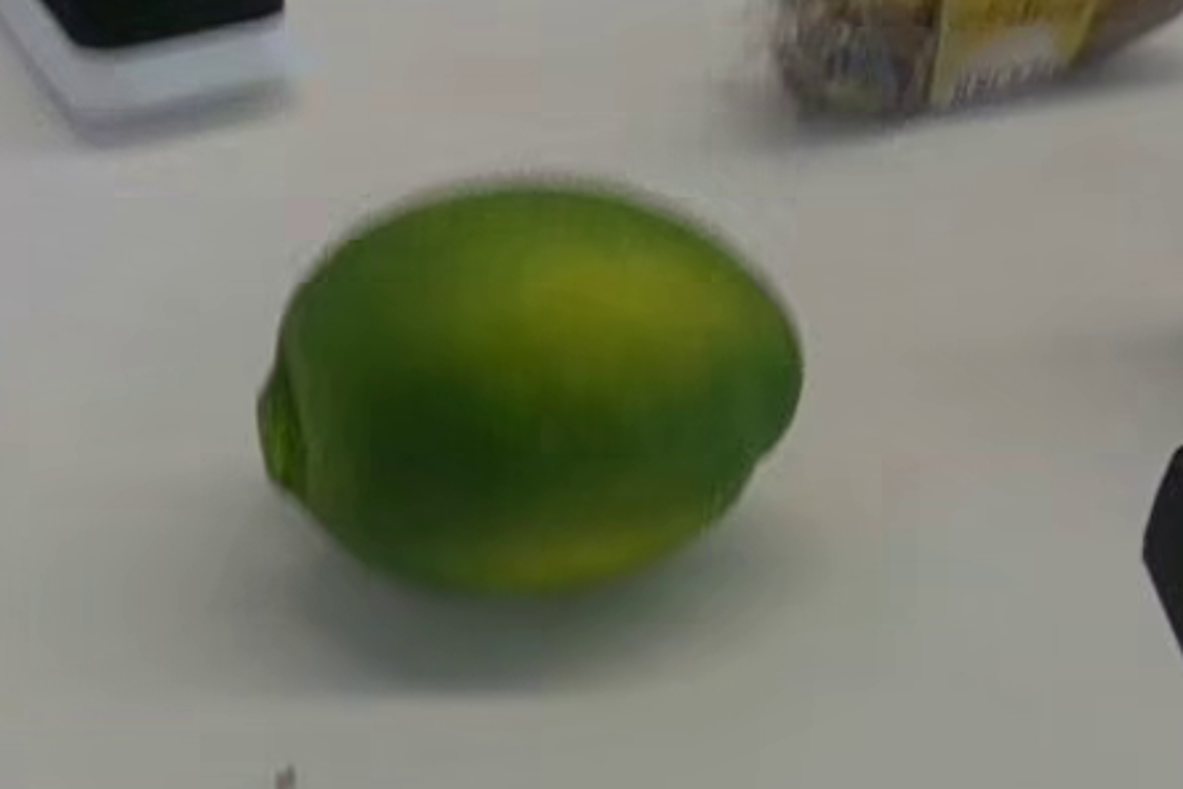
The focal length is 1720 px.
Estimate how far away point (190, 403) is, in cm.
34.5
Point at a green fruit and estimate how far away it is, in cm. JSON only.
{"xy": [531, 390], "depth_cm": 25.5}
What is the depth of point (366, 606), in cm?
29.7
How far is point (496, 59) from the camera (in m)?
0.464
